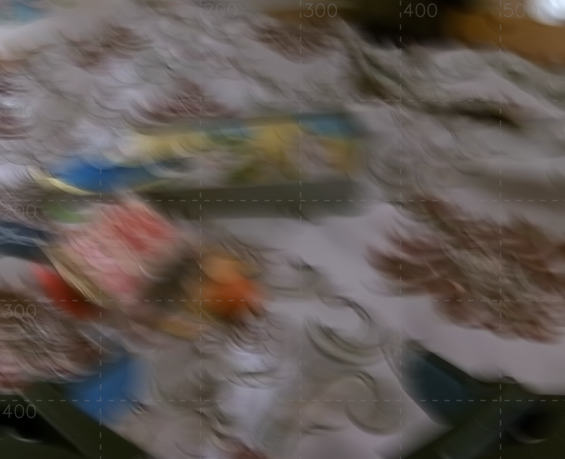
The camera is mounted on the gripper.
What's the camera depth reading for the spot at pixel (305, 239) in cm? 34.8 cm
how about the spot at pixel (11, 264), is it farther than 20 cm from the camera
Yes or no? Yes
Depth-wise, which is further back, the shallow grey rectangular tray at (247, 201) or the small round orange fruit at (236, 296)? The shallow grey rectangular tray
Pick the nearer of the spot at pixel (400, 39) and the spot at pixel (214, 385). The spot at pixel (214, 385)
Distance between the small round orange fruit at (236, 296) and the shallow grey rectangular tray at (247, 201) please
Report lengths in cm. 12.5 cm
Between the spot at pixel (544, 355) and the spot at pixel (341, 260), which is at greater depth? The spot at pixel (341, 260)
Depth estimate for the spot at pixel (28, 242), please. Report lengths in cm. 35.6 cm
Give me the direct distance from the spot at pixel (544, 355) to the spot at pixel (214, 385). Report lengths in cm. 20.2 cm
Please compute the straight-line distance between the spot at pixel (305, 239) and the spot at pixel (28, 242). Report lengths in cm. 26.8 cm
